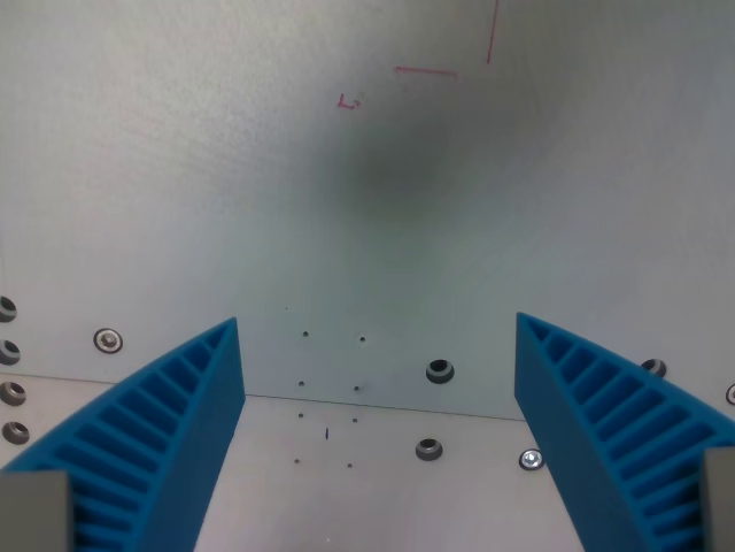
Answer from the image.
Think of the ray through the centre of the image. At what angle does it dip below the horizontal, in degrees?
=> 66
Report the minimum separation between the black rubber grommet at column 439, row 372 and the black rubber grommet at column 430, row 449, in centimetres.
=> 4.6
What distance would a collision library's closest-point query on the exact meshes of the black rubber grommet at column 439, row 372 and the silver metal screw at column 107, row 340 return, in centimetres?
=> 19.5
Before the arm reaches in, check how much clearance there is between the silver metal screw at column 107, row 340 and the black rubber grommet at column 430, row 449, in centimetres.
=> 20.7
